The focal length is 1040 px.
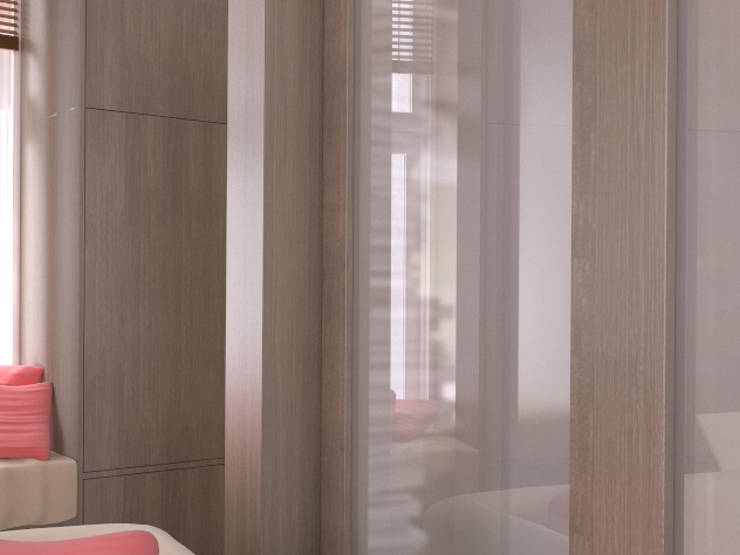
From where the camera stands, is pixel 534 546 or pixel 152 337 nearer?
pixel 534 546

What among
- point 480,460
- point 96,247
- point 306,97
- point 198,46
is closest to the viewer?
point 480,460

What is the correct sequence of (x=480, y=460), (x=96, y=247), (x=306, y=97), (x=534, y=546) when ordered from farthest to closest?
(x=96, y=247)
(x=306, y=97)
(x=480, y=460)
(x=534, y=546)

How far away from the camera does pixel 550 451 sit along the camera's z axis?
47.2 inches

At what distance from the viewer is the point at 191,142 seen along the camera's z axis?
3986 millimetres

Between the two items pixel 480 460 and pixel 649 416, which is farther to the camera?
pixel 480 460

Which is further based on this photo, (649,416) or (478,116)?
(478,116)

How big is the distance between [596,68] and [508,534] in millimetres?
565

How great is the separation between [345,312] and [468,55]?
0.50 metres

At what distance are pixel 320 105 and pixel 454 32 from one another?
1.40 ft

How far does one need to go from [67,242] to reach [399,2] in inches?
99.2

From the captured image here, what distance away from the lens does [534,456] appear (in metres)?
1.23

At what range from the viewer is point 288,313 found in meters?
1.76

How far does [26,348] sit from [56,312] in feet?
1.16

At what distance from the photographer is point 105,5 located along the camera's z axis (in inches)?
148

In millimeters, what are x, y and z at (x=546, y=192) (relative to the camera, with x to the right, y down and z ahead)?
(204, -98, 1215)

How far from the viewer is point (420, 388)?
148 centimetres

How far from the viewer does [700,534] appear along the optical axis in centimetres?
92

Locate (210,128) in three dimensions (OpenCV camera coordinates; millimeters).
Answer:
(-624, -582, 4040)

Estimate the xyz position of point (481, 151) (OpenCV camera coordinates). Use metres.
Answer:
(0.14, -0.16, 1.34)

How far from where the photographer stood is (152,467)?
387 cm

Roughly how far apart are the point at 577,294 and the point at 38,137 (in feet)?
10.8

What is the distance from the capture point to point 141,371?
3.85 meters
